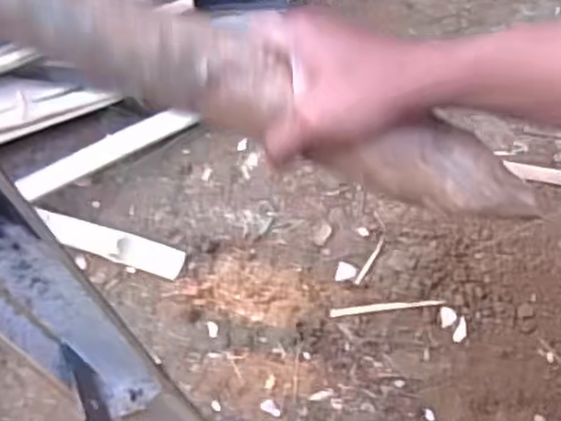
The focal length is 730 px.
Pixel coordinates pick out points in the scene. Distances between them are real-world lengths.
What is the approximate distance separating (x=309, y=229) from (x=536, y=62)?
1.742ft

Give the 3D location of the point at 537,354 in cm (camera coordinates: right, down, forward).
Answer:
(28.4, 15.8, 81.8)

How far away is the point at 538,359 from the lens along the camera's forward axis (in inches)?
32.08

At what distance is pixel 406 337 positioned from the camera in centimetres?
83.1

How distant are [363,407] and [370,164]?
1.340ft

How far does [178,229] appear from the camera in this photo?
0.941m

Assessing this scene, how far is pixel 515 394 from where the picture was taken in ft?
2.618

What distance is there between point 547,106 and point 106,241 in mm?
641

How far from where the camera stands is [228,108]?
456 mm

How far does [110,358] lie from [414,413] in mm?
337

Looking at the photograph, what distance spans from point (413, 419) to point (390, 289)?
0.487 feet

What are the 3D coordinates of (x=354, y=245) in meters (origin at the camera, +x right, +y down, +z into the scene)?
(0.089, 0.042, 0.891)

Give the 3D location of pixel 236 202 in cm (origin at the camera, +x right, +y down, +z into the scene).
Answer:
(-5.8, -1.1, 96.0)

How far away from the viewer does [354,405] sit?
2.632 feet

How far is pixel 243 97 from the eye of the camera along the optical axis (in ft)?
1.482

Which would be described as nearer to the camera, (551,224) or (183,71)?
(183,71)

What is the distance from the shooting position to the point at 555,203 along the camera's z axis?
35.68 inches

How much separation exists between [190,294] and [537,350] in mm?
404

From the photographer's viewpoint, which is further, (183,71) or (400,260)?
(400,260)

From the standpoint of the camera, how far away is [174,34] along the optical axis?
44.3cm

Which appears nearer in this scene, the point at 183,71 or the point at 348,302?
the point at 183,71
